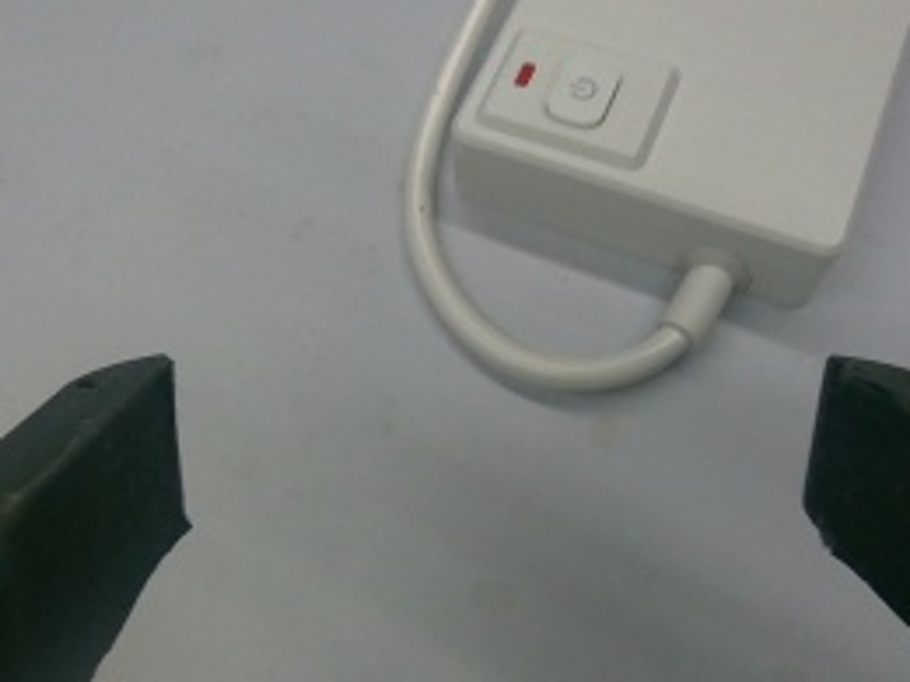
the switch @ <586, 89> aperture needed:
1.2 cm
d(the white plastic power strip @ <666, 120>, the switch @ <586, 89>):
1.9 cm
